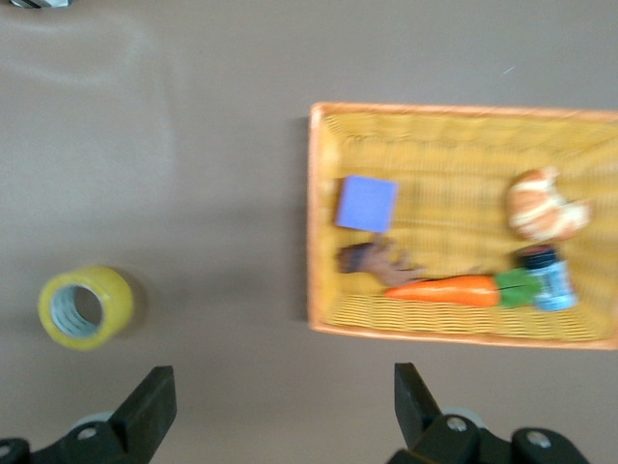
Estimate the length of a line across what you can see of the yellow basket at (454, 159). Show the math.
Real size: about 28.4 cm
Opposite edges: (460, 341), (467, 108)
Size in the image = sqrt((467 - 460)^2 + (341 - 108)^2) = 233 px
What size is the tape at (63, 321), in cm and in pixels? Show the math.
Real size: about 10.3 cm
Opposite edges: (76, 270), (96, 346)
Size in the image = sqrt((96 - 76)^2 + (346 - 270)^2) = 79 px
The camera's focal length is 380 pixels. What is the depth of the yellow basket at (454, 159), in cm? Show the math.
Distance from the camera = focal length * real size / size in the image = 380 * 28.4 / 233 = 46.3 cm
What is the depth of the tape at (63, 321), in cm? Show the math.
Distance from the camera = focal length * real size / size in the image = 380 * 10.3 / 79 = 49.5 cm
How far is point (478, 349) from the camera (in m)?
0.532
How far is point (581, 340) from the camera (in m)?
0.472
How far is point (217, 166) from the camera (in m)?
0.518
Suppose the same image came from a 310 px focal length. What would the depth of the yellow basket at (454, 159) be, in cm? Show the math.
Distance from the camera = focal length * real size / size in the image = 310 * 28.4 / 233 = 37.8 cm
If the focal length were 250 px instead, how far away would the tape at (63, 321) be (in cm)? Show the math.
Distance from the camera = focal length * real size / size in the image = 250 * 10.3 / 79 = 32.6 cm
